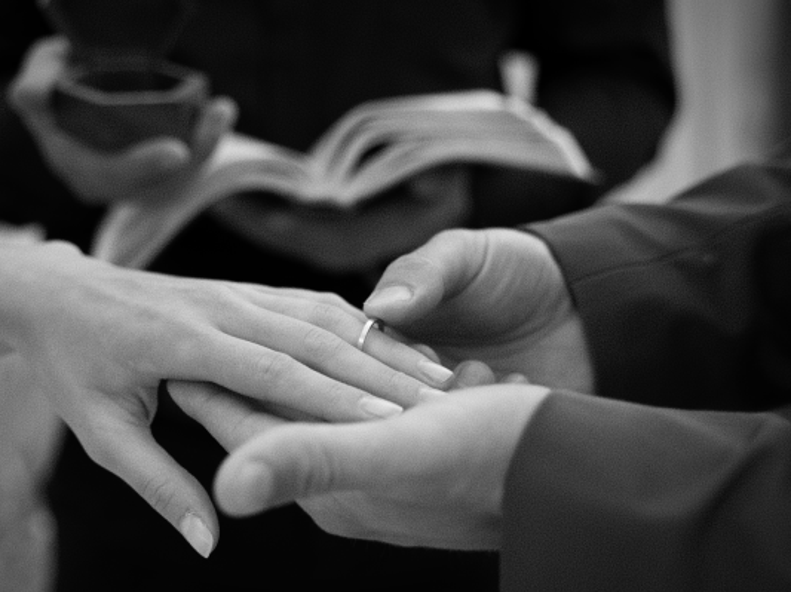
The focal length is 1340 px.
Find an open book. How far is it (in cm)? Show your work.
Pixel: (352, 162)
Endpoints: (103, 224), (548, 117)
Apparent size = √((548 - 103)² + (224 - 117)²) = 458 px
Real size ≈ 27.0 cm
Distance = focal length · real size / apparent size = 1340 · 27.0 / 458 = 79.0 cm
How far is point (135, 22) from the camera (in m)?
0.77
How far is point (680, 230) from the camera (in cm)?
70.6
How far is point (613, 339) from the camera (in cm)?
67.7
